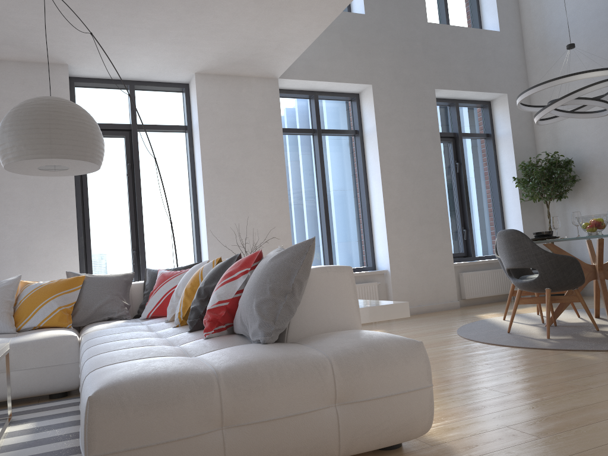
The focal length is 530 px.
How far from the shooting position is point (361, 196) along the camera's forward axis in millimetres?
7118

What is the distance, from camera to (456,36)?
294 inches

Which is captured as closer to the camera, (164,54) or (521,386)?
(521,386)

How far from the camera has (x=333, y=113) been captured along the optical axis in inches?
279

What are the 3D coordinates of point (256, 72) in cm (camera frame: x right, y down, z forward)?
(-54, -179, 607)

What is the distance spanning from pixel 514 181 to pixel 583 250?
134 centimetres

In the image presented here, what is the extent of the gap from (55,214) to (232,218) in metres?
1.80

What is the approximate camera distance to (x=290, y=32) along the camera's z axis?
5.10 m

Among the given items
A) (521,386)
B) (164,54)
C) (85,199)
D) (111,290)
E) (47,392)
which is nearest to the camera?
(521,386)

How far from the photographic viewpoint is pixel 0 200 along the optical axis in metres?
5.03

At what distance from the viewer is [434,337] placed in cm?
472

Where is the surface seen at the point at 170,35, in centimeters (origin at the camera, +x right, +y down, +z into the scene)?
(-126, -181, 495)

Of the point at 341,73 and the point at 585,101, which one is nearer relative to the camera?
the point at 585,101

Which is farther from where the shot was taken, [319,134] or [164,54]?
[319,134]

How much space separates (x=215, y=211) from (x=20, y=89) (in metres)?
2.26

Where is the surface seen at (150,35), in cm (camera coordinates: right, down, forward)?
(-143, -179, 492)

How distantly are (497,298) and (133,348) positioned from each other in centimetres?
621

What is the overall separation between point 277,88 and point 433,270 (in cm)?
306

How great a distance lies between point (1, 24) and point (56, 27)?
422mm

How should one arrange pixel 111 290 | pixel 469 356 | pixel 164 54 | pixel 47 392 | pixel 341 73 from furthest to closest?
pixel 341 73, pixel 164 54, pixel 111 290, pixel 469 356, pixel 47 392

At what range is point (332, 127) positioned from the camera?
7.07 metres

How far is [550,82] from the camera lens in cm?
441

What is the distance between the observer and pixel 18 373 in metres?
3.35
